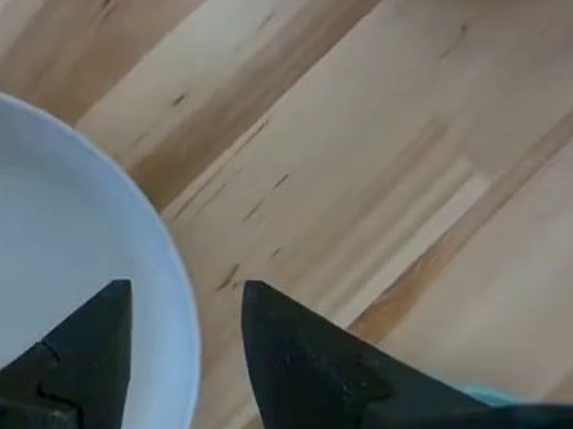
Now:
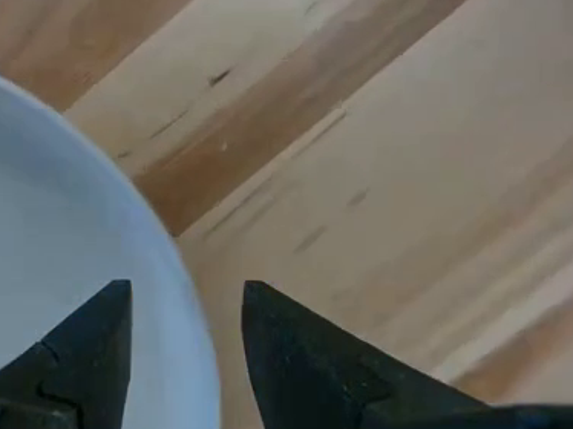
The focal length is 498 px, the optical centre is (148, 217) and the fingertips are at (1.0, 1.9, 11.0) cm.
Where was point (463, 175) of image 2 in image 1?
[353, 159]
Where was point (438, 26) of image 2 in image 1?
[326, 55]
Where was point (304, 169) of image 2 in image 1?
[242, 162]
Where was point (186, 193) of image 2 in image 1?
[158, 185]
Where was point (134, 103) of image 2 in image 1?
[119, 120]
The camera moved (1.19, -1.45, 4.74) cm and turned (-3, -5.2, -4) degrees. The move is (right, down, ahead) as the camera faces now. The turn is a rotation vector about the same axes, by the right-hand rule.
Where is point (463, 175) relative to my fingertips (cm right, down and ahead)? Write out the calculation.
In image 1: (353, 159)
Lens distortion: small
With the camera's turn undone = (353, 159) rotated by (3, 5.2, 4) degrees = (414, 146)
Parallax in x = 414 - 463 = -49 px
Pixels from centre = 414 - 148 = 266 px
Depth = (focal length · move right - pixels from centre · move ahead) / parallax = (498 · 1.19 - 266 · 4.74) / (-49) = (592.62 - 1260.84) / (-49) = -668.22 / (-49) = 13.6 cm
Right of the camera = (x - centre x) · depth / focal length = (463 - 148) · 13.6 / 498 = 8.6 cm
Down from the camera = (y - centre y) · depth / focal length = (175 - 217) · 13.6 / 498 = -1.1 cm
Offset = (right, down, depth) - fingertips = (8.6, -1.1, 13.6) - (1.0, 1.9, 11.0) = (7.6, -3.0, 2.6) cm
Is that point where the fingertips would close? no
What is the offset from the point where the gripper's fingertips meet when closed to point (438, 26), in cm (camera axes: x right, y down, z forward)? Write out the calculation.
In image 1: (326, 55)
Lens distortion: small
With the camera's turn undone = (326, 55) rotated by (3, 5.2, 4) degrees = (395, 34)
Parallax in x = 395 - 438 = -43 px
Pixels from centre = 395 - 148 = 247 px
Depth = (focal length · move right - pixels from centre · move ahead) / parallax = (498 · 1.19 - 247 · 4.74) / (-43) = (592.62 - 1170.78) / (-43) = -578.16 / (-43) = 13.4 cm
Right of the camera = (x - centre x) · depth / focal length = (438 - 148) · 13.4 / 498 = 7.8 cm
Down from the camera = (y - centre y) · depth / focal length = (26 - 217) · 13.4 / 498 = -5.1 cm
Offset = (right, down, depth) - fingertips = (7.8, -5.1, 13.4) - (1.0, 1.9, 11.0) = (6.8, -7.0, 2.4) cm
Is that point where the fingertips would close? no
